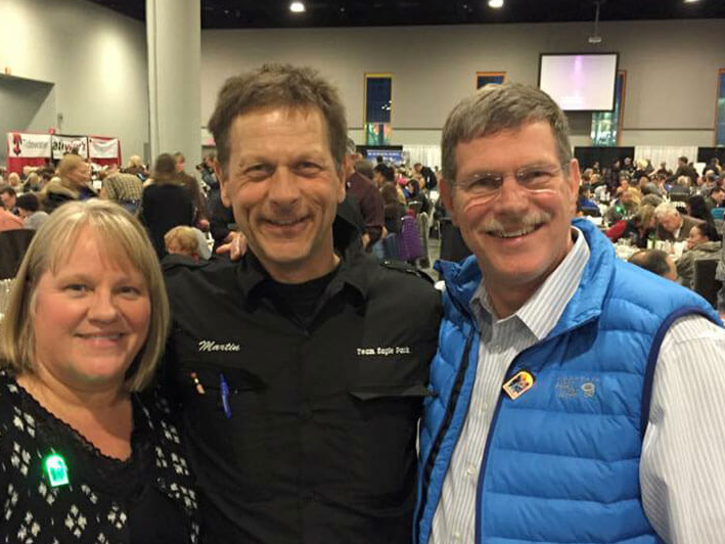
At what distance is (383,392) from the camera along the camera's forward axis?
4.76 feet

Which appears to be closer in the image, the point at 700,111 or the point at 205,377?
the point at 205,377

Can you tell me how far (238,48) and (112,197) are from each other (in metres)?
15.9

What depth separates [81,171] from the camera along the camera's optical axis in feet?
22.6

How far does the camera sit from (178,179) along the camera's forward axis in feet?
23.1

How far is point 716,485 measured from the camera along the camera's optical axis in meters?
1.08

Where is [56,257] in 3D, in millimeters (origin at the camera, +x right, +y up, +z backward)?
(-580, 28, -1286)

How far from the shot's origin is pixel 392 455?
4.78ft

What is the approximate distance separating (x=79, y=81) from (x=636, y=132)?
53.9ft

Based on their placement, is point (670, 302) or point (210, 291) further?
point (210, 291)

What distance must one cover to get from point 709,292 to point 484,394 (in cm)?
539

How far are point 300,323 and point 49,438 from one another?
0.54 m

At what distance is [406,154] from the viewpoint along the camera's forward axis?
21.7 metres

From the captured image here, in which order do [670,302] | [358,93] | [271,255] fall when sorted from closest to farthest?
[670,302] < [271,255] < [358,93]

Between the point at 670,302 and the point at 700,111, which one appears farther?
the point at 700,111

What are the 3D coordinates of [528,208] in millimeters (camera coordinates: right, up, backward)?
(304, 117, -1305)

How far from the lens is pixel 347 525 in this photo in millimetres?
1398

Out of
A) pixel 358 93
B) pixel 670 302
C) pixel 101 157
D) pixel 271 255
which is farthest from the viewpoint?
pixel 358 93

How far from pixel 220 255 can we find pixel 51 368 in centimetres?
109

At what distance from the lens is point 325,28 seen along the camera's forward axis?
21.9 metres

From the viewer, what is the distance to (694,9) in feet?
64.5

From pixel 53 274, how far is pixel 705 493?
1.16 m

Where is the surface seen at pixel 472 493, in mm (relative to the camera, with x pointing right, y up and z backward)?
(200, -402, -1276)
